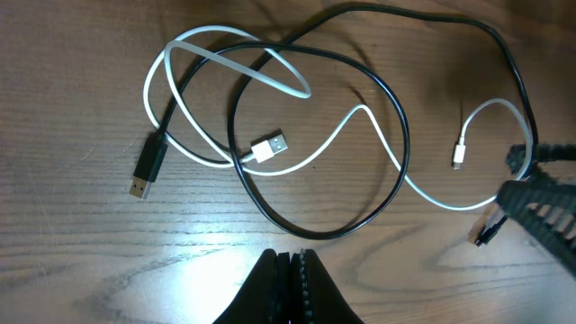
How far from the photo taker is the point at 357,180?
0.258 metres

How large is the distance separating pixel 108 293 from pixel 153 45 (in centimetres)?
18.1

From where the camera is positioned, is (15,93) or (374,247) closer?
(15,93)

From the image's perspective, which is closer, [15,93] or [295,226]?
[15,93]

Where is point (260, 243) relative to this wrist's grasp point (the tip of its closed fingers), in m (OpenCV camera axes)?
(-0.024, 0.033, 0.148)

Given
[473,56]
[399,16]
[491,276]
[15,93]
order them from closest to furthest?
[15,93]
[399,16]
[473,56]
[491,276]

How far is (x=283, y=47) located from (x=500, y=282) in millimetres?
373

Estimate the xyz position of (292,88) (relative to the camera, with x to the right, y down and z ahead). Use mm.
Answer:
(1, -57, 223)

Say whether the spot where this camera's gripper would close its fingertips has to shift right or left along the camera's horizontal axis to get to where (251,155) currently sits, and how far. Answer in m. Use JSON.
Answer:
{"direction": "left", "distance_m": 0.028}

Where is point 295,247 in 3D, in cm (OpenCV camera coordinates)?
(0.4, 7.3, 25.3)

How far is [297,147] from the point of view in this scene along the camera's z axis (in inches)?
9.23

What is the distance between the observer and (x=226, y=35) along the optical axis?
0.201 m

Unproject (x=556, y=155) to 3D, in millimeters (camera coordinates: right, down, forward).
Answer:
(179, -5, 194)

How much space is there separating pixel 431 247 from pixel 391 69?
0.186 meters

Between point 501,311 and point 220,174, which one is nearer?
point 220,174

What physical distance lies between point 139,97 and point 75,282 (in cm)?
13.9

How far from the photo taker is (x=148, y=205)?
8.25 inches

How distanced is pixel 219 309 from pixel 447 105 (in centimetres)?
27.3

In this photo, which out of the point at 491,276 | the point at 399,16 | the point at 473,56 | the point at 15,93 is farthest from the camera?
the point at 491,276

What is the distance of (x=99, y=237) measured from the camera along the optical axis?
20.4 centimetres

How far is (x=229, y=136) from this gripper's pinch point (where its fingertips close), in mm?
135

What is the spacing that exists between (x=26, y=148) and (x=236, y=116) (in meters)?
0.132

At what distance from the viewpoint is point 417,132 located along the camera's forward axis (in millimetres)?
267

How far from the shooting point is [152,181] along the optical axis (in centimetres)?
20.1

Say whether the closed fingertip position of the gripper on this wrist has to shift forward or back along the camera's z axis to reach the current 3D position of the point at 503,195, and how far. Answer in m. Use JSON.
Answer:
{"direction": "forward", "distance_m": 0.070}

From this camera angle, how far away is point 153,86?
7.65 inches

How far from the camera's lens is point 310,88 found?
0.748 ft
